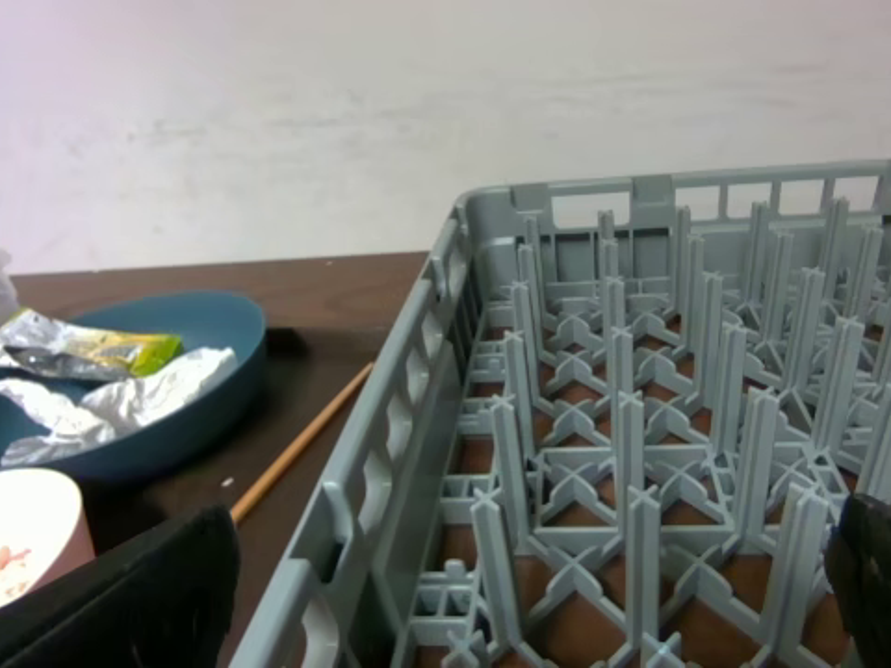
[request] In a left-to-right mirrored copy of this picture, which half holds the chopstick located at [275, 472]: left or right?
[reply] Right
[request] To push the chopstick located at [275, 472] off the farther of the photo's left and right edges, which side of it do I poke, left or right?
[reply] Left
